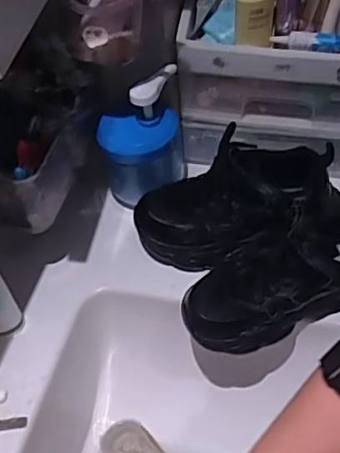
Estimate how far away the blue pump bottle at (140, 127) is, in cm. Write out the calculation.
Endpoints: (175, 64), (129, 207)
Real span ≈ 16.5 cm
Span in the image = √((175 − 129)² + (207 − 64)²) = 150 px
Focal length ≈ 590 px
Depth = focal length × real span / span in the image = 590 × 16.5 / 150 = 64.9 cm
